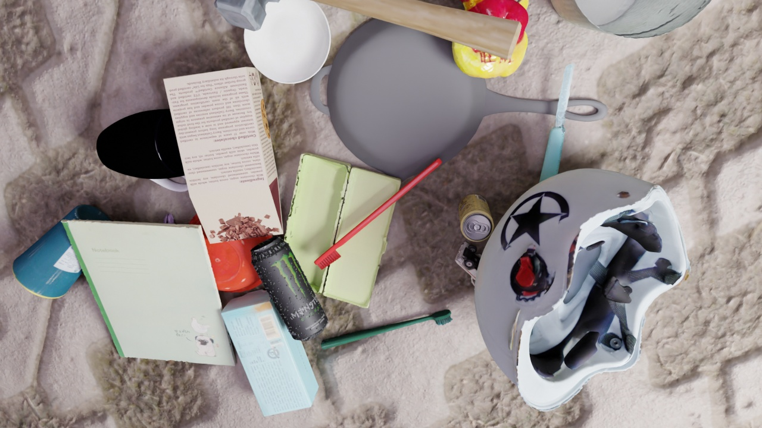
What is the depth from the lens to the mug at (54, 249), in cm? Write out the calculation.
Edge pixels: (25, 289), (108, 216)
Physical size across the line of sight ≈ 15.0 cm
Size in pixels = √((108 − 25)² + (289 − 216)²) = 111 px
Focal length ≈ 550 px
Distance from the camera = focal length × physical size ÷ size in pixels = 550 × 15.0 ÷ 111 = 74.3 cm
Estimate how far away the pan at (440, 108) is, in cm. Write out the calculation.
Edge pixels: (373, 19), (549, 114)
Physical size across the line of sight ≈ 23.9 cm
Size in pixels = √((549 − 373)² + (114 − 19)²) = 200 px
Distance from the camera = focal length × physical size ÷ size in pixels = 550 × 23.9 ÷ 200 = 65.7 cm
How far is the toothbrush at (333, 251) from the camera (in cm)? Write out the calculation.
Edge pixels: (318, 267), (442, 161)
Physical size across the line of sight ≈ 20.4 cm
Size in pixels = √((442 − 318)² + (267 − 161)²) = 163 px
Distance from the camera = focal length × physical size ÷ size in pixels = 550 × 20.4 ÷ 163 = 68.8 cm
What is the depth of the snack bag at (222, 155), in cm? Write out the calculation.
Edge pixels: (210, 71), (241, 240)
Physical size across the line of sight ≈ 21.0 cm
Size in pixels = √((241 − 210)² + (240 − 71)²) = 172 px
Distance from the camera = focal length × physical size ÷ size in pixels = 550 × 21.0 ÷ 172 = 67.2 cm
